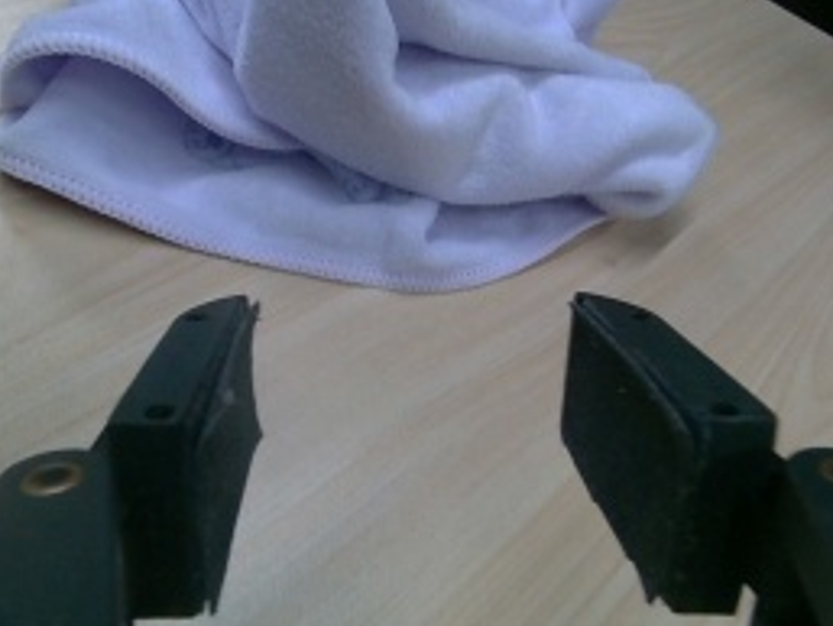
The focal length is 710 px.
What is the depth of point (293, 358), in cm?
20.3
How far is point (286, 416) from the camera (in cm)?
19.0
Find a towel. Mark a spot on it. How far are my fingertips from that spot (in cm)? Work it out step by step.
Where the fingertips would meet: pixel (403, 352), depth ≈ 11.4 cm
Towel: pixel (316, 89), depth ≈ 21.2 cm
Forward = object depth - fingertip depth = 21.2 - 11.4 = 9.8 cm
Right of the fingertips ≈ -1.8 cm
Down from the fingertips ≈ -7.3 cm
Straight-line distance = √(forward² + right² + down²) = √(9.8² + (-1.8)² + (-7.3)²) = 12.4 cm
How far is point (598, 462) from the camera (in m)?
0.091
